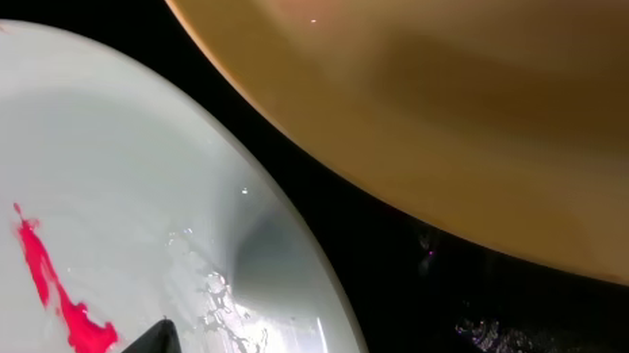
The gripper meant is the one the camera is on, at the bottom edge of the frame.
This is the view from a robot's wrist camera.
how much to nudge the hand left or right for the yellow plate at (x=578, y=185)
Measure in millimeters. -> right: 46 mm
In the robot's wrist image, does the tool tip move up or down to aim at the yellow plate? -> up
